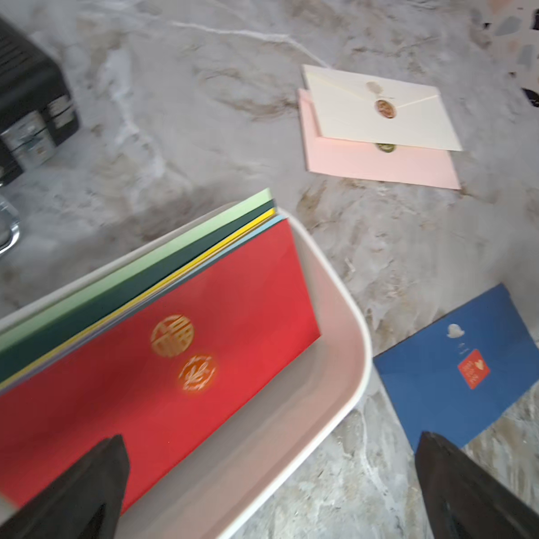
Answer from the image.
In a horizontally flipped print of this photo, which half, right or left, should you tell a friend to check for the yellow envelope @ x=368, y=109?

left

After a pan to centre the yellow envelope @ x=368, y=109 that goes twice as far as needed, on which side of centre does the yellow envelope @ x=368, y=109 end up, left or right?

left

